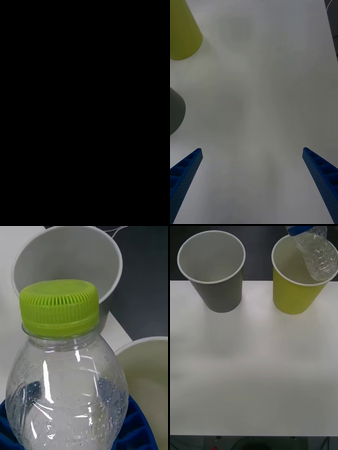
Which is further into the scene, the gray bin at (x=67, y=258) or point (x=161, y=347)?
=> gray bin at (x=67, y=258)
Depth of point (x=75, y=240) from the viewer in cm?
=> 42.7
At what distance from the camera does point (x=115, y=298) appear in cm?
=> 143.0
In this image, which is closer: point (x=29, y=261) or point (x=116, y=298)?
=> point (x=29, y=261)
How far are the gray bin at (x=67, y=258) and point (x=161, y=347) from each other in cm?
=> 30.1
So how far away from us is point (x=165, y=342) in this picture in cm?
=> 30.6
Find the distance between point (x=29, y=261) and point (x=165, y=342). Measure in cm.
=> 31.1
